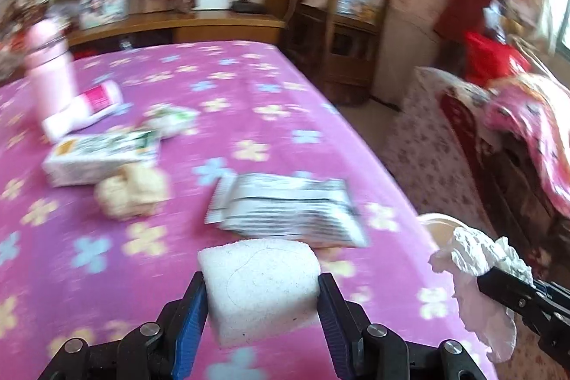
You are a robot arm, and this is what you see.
In the real scene, the white foam block at (262, 293) and the striped wrapper at (288, 210) are separated by 4.7 in, point to point.
From the image, the width of the white foam block at (262, 293) is estimated at 1.9 in.
Depth-wise, of the white foam block at (262, 293) and the striped wrapper at (288, 210), the nearer is the white foam block.
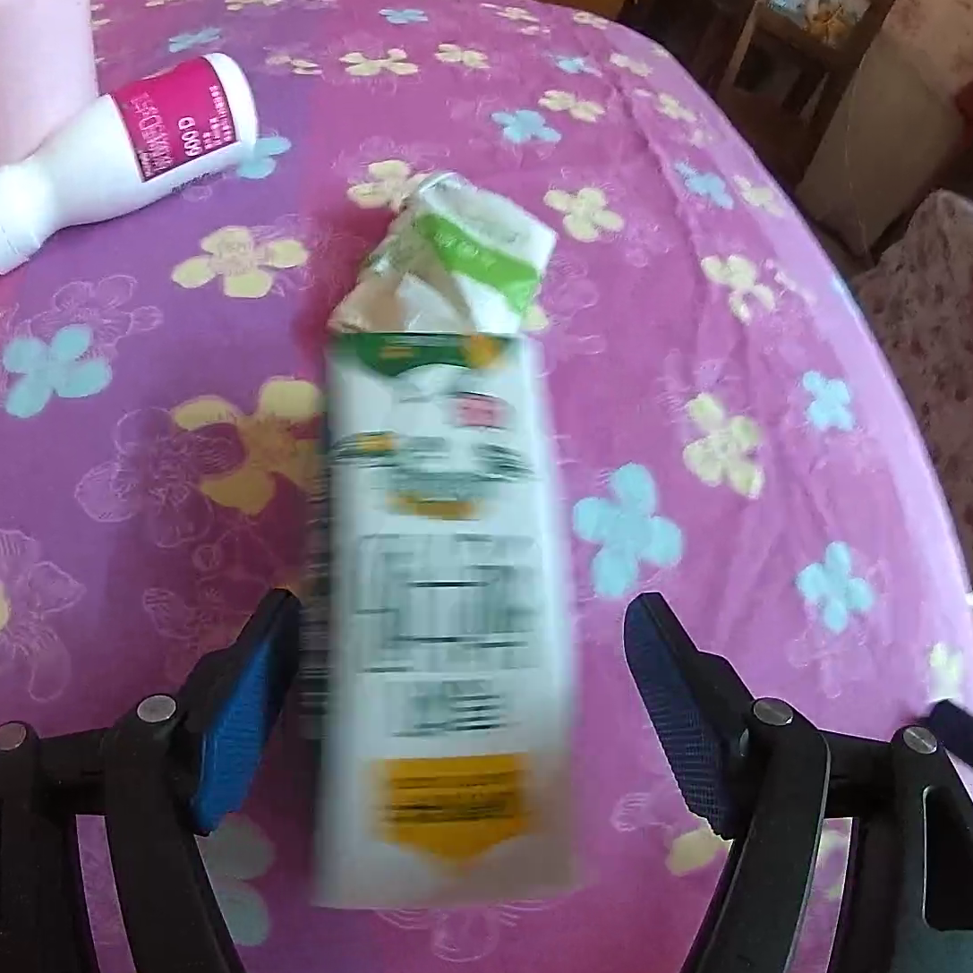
In the real scene, the crumpled green-and-white wrapper at (463, 259) and the white plastic bottle at (114, 151) are separated by 4.9 in, point to point.
From the image, the width of the carton at (445, 599) is estimated at 1.9 in.
Depth-wise, of the carton at (445, 599) and the crumpled green-and-white wrapper at (463, 259), the nearer is the carton.
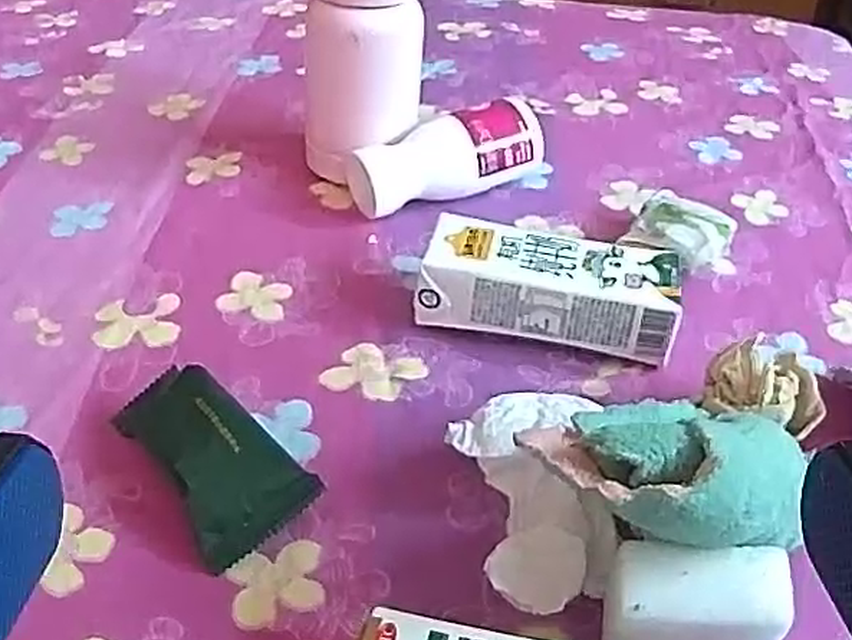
In the real scene, the milk carton at (546, 289) and the soft green cloth at (697, 476) are separated by 6.5 in, point to point.
Depth-wise, of the soft green cloth at (697, 476) and the dark green packet at (223, 469), the nearer is the soft green cloth.
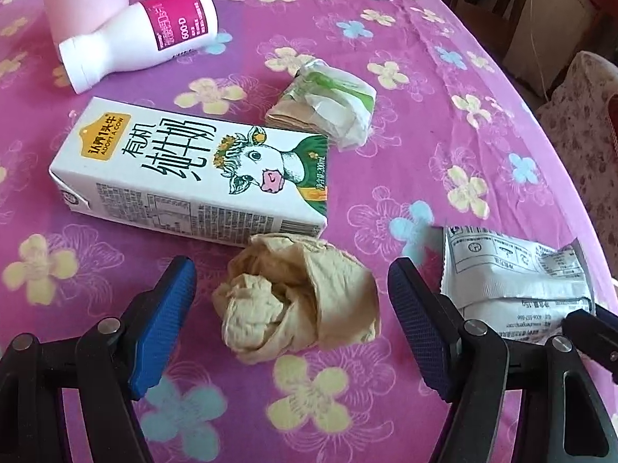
In the real scene, the green-white wrapper at (328, 103) and the crumpled beige paper ball at (297, 298) are separated by 3.9 in, point to point.
Depth-wise, of the green-white wrapper at (328, 103) and the crumpled beige paper ball at (297, 298), the nearer is the crumpled beige paper ball.
